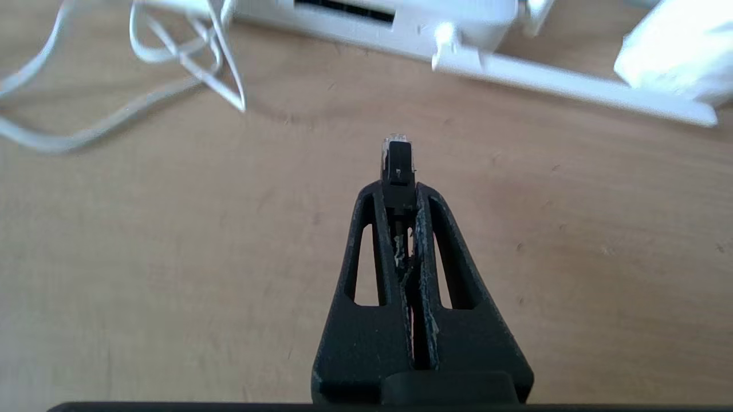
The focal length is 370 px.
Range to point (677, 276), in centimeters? 17.2 cm
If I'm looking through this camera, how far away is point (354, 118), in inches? 7.2 in
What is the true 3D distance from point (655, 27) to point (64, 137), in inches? 12.8 in
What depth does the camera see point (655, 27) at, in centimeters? 22.8 cm
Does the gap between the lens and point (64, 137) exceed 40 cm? no
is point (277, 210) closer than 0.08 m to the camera no
